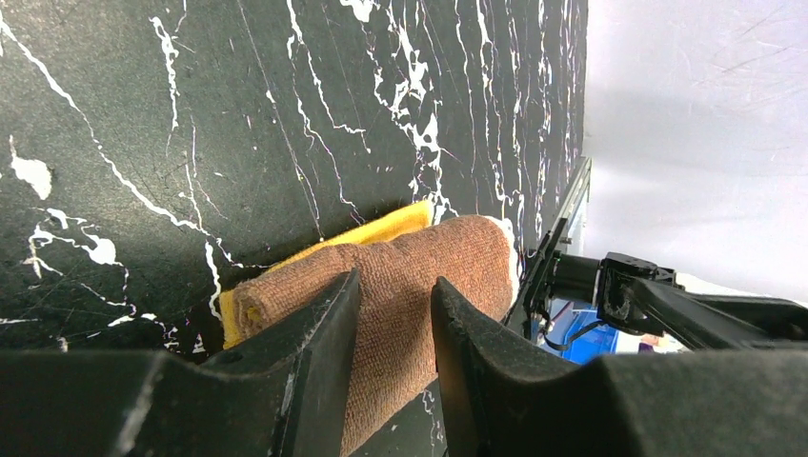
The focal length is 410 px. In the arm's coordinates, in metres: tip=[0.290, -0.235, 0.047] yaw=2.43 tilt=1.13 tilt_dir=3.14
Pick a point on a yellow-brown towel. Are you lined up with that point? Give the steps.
Yellow-brown towel: at (461, 249)
Where the gripper would land, going straight down: (390, 284)
Gap right in the image: about 0.036 m
Gap up in the image: about 0.006 m
Image right, in the arm's axes = (cos(yaw), sin(yaw)) = (cos(2.43), sin(2.43)) = (-0.757, 0.653)
Image up, in the arm's axes = (-sin(yaw), cos(yaw)) = (-0.653, -0.757)
Move = gap right * image right + gap up * image up = 0.036 * (-0.757, 0.653) + 0.006 * (-0.653, -0.757) = (-0.031, 0.019) m
Target = tip + move = (0.290, -0.235) + (-0.031, 0.019) = (0.259, -0.216) m
Distance to move = sqrt((-0.031)^2 + 0.019^2) = 0.036 m
Lined up (within 0.02 m)? 0.036 >= 0.02, so no
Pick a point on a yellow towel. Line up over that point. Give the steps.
Yellow towel: at (408, 219)
Where the gripper would land, going straight down: (390, 284)
Gap right in the image: about 0.053 m
Gap up in the image: about 0.012 m
Image right, in the arm's axes = (cos(yaw), sin(yaw)) = (cos(2.43), sin(2.43)) = (-0.757, 0.653)
Image up, in the arm's axes = (-sin(yaw), cos(yaw)) = (-0.653, -0.757)
Move = gap right * image right + gap up * image up = 0.053 * (-0.757, 0.653) + 0.012 * (-0.653, -0.757) = (-0.048, 0.026) m
Target = tip + move = (0.290, -0.235) + (-0.048, 0.026) = (0.242, -0.209) m
Distance to move = sqrt((-0.048)^2 + 0.026^2) = 0.055 m
Lined up before moving (within 0.02 m)? 0.055 >= 0.02, so no
